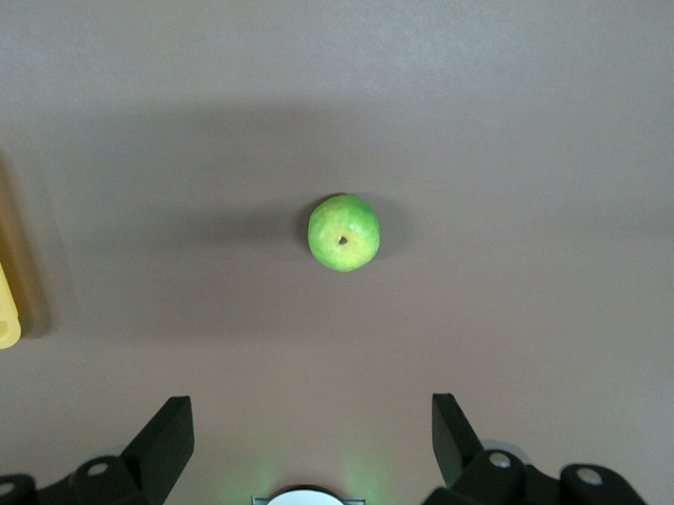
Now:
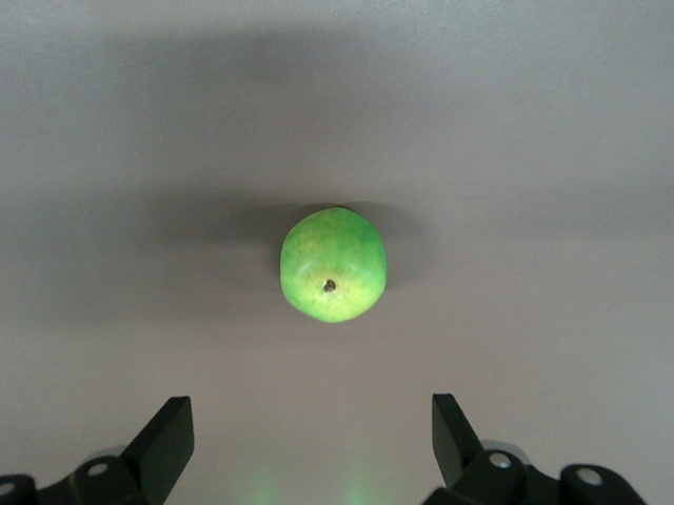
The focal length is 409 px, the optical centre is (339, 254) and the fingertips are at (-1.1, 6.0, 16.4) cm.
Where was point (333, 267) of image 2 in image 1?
[345, 227]
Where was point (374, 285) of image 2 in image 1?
[372, 241]
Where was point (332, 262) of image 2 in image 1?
[345, 223]
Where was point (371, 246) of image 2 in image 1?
[370, 216]
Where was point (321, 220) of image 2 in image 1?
[337, 199]
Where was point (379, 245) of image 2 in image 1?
[376, 217]
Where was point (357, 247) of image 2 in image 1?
[361, 215]
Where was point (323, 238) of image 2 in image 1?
[339, 208]
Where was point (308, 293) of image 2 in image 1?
[328, 245]
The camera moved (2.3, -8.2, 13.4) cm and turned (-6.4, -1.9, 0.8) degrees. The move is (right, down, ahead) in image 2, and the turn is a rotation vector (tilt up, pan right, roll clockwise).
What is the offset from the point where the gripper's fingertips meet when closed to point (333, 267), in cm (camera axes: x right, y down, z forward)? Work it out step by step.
Match in image 1: (345, 227)
Lens distortion: small
Corrected for the turn = (345, 227) rotated by (6.4, 1.9, -0.8) degrees = (358, 180)
Disparity in y = 180 - 267 = -87 px
Pixels from centre = 180 - 254 = -74 px
Depth = (focal length * move down - pixels from centre * move ahead) / disparity = (409 * (-8.2) - (-74) * 13.4) / (-87) = (-3353.8 - (-991.6)) / (-87) = -2362.2 / (-87) = 27.2 cm
Right of the camera = (x - centre x) * depth / focal length = (333 - 339) * 27.2 / 409 = -0.4 cm
Down from the camera = (y - centre y) * depth / focal length = (267 - 254) * 27.2 / 409 = 0.9 cm
Offset = (right, down, depth) - fingertips = (-0.4, 0.9, 27.2) - (-1.1, 6.0, 16.4) = (0.7, -5.1, 10.8) cm
Would the fingertips close on that exact spot? no
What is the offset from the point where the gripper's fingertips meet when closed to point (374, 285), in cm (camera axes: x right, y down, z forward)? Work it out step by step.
Match in image 1: (372, 241)
Lens distortion: small
Corrected for the turn = (372, 241) rotated by (6.4, 1.9, -0.8) degrees = (386, 194)
Disparity in y = 194 - 285 = -91 px
Pixels from centre = 194 - 254 = -60 px
Depth = (focal length * move down - pixels from centre * move ahead) / disparity = (409 * (-8.2) - (-60) * 13.4) / (-91) = (-3353.8 - (-804)) / (-91) = -2549.8 / (-91) = 28.0 cm
Right of the camera = (x - centre x) * depth / focal length = (374 - 339) * 28.0 / 409 = 2.4 cm
Down from the camera = (y - centre y) * depth / focal length = (285 - 254) * 28.0 / 409 = 2.1 cm
Offset = (right, down, depth) - fingertips = (2.4, 2.1, 28.0) - (-1.1, 6.0, 16.4) = (3.5, -3.9, 11.6) cm
Would the fingertips close on that exact spot? no
